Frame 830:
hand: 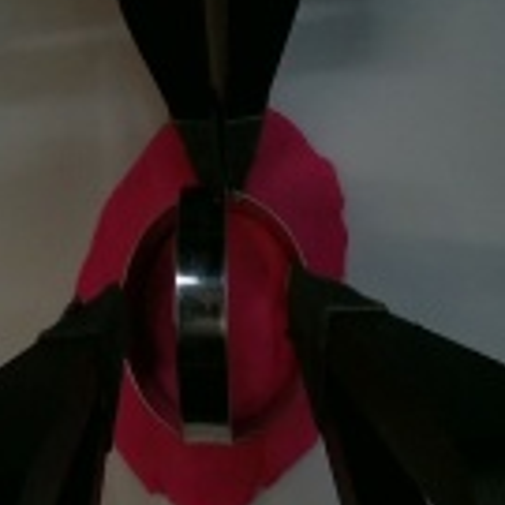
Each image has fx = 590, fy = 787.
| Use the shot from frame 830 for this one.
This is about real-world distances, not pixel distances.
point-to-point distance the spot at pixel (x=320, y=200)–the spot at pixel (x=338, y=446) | 86 millimeters. |
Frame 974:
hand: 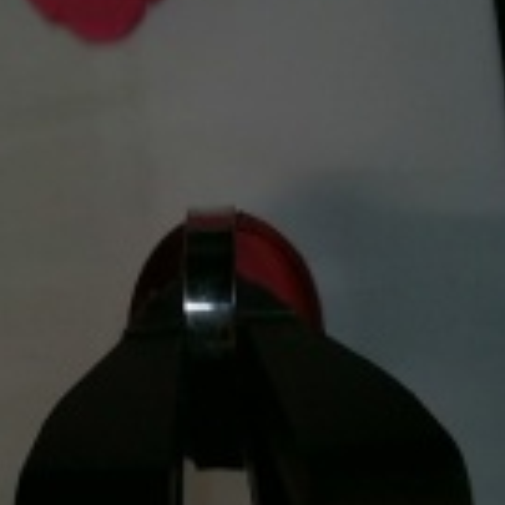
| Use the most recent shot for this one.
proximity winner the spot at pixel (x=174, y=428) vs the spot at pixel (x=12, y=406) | The spot at pixel (x=174, y=428). |
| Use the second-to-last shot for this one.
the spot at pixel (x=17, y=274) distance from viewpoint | 199 millimeters. |
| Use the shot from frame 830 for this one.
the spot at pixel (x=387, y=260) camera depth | 197 millimeters. |
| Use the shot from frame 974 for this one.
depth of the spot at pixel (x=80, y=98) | 200 millimeters. |
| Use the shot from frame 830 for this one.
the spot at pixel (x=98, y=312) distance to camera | 121 millimeters. |
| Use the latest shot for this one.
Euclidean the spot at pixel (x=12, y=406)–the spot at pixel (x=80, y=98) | 85 millimeters. |
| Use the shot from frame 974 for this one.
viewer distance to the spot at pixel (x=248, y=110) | 199 millimeters. |
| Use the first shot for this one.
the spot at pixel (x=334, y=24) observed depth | 204 millimeters. |
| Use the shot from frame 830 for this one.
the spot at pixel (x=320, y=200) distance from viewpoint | 196 millimeters. |
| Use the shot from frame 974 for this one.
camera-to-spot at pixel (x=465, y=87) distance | 198 millimeters. |
